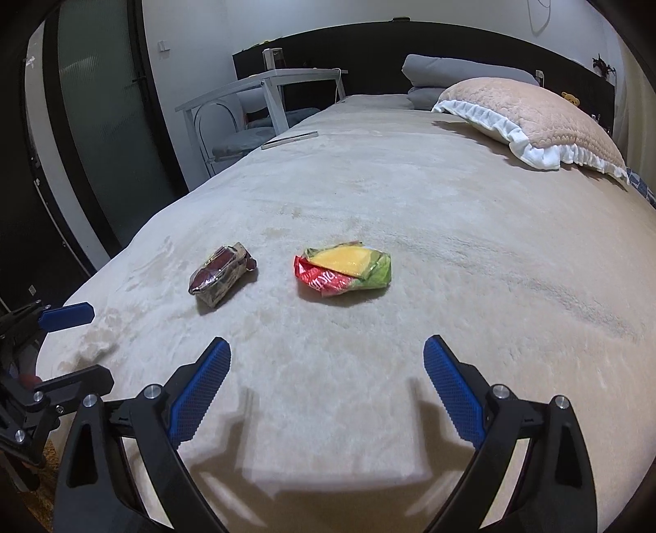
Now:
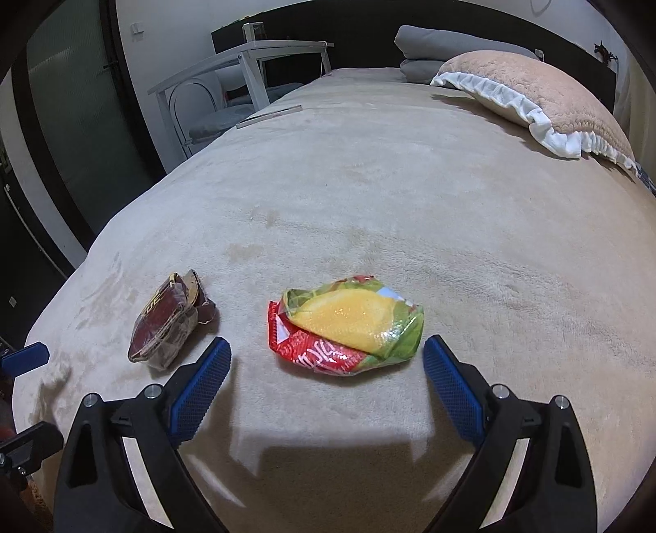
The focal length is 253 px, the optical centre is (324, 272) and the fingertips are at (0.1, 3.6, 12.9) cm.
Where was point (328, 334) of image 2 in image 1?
[331, 267]
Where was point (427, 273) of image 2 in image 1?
[399, 243]
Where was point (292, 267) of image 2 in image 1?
[310, 241]
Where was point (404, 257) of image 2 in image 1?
[384, 234]
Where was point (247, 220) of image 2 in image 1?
[279, 213]
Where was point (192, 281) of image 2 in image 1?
[240, 247]
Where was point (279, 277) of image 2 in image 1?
[300, 246]
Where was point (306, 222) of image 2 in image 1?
[320, 215]
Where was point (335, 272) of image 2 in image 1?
[338, 243]
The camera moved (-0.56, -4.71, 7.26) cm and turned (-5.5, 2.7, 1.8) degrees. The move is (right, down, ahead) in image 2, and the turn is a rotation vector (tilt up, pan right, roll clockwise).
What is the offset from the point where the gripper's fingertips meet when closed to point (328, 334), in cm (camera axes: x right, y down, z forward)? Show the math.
In image 1: (331, 267)
Lens distortion: small
Corrected for the turn = (331, 267) rotated by (5.5, -2.7, -1.8) degrees = (319, 243)
Shift in y = 243 - 334 = -91 px
Pixels from centre = 243 - 272 = -29 px
Depth = (focal length × move down - pixels from centre × move ahead) / shift = (253 × (-4.71) - (-29) × 7.26) / (-91) = (-1191.63 - (-210.54)) / (-91) = -981.09 / (-91) = 10.8 cm
Right of the camera = (x - centre x) × depth / focal length = (328 - 324) × 10.8 / 253 = 0.2 cm
Down from the camera = (y - centre y) × depth / focal length = (334 - 272) × 10.8 / 253 = 2.6 cm
Offset = (right, down, depth) - fingertips = (0.2, 2.6, 10.8) - (0.1, 3.6, 12.9) = (0.1, -1.0, -2.1) cm
Between the fingers? maybe
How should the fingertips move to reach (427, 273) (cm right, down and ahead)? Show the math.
In image 1: (399, 243)
Lens distortion: small
Corrected for the turn = (399, 243) rotated by (5.5, -2.7, -1.8) degrees = (386, 216)
Shift in y = 216 - 273 = -57 px
Pixels from centre = 216 - 272 = -56 px
Depth = (focal length × move down - pixels from centre × move ahead) / shift = (253 × (-4.71) - (-56) × 7.26) / (-57) = (-1191.63 - (-406.56)) / (-57) = -785.07 / (-57) = 13.8 cm
Right of the camera ≈ 5.9 cm
Down from the camera ≈ 0.0 cm
Offset = (right, down, depth) - fingertips = (5.9, 0.0, 13.8) - (0.1, 3.6, 12.9) = (5.8, -3.6, 0.9) cm
Between the fingers? no
